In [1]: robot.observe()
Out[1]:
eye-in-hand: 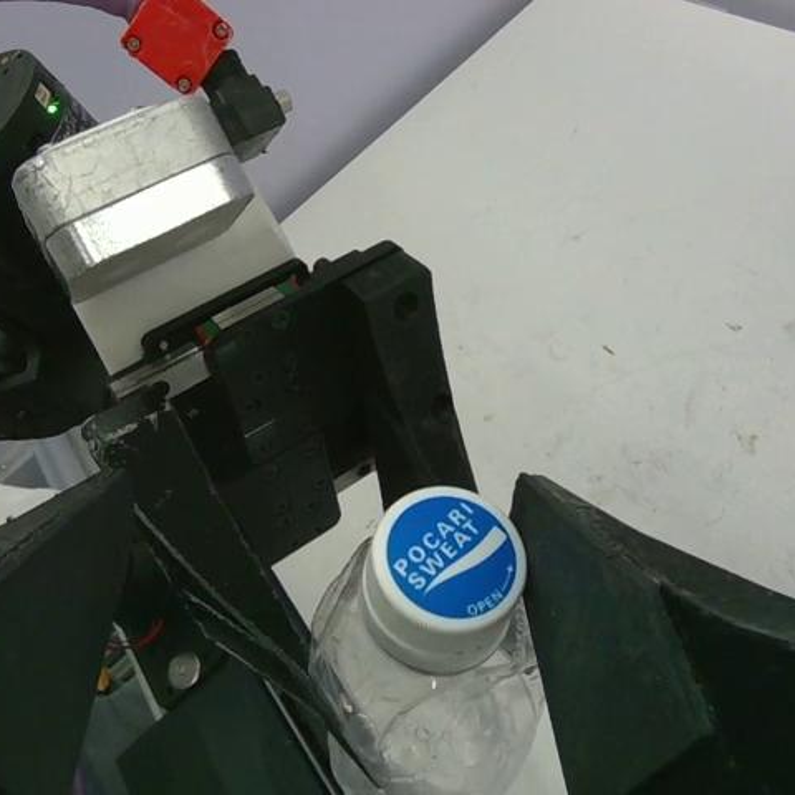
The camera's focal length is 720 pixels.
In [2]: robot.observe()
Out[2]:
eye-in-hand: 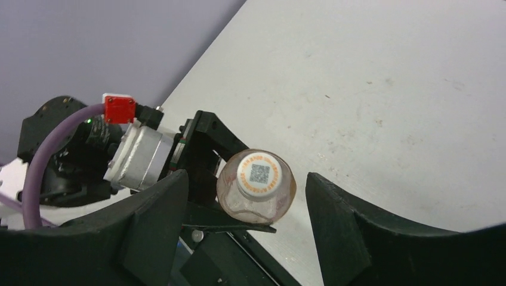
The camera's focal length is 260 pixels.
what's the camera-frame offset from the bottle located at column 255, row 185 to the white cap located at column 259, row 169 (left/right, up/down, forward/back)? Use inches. 0.1 inches right, 0.4 inches up, 0.0 inches forward.
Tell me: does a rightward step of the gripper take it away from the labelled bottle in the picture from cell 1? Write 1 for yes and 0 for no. 0
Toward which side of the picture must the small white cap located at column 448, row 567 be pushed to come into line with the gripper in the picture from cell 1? Left.
